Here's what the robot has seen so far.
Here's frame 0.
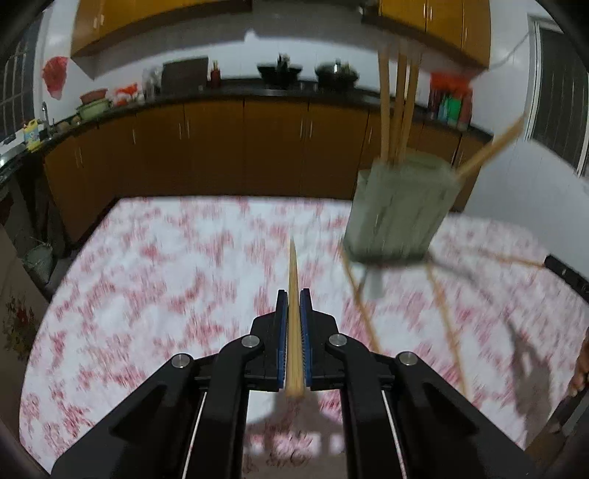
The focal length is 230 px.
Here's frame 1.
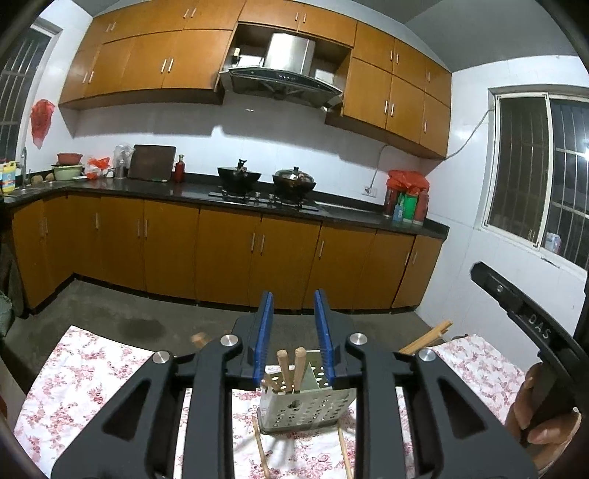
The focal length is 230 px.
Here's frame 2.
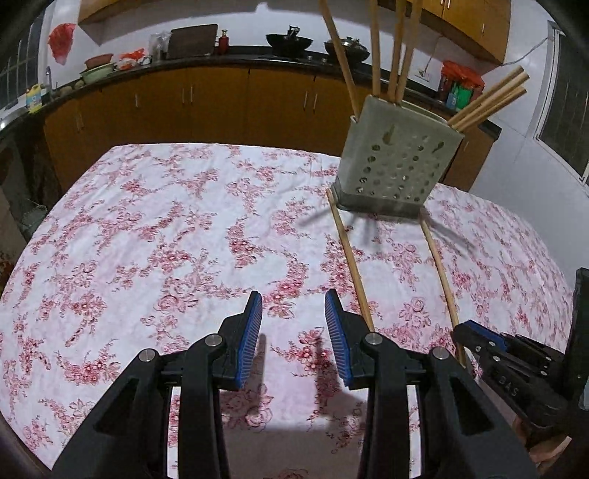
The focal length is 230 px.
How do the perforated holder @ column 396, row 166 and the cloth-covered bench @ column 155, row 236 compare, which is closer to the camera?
The cloth-covered bench.
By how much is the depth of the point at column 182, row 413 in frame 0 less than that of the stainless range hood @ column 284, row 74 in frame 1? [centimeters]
113.5 cm.
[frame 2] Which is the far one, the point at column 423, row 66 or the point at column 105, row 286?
The point at column 423, row 66.
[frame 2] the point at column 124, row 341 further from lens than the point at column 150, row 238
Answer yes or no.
No.
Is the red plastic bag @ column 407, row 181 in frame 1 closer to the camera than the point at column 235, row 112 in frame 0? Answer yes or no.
No.
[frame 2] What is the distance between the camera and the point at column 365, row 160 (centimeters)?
22.6 cm.
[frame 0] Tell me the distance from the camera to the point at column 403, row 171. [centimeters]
20.5 cm.
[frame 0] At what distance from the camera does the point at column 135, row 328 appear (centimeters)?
18.7 cm.
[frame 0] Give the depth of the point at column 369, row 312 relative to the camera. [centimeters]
23.8 cm.
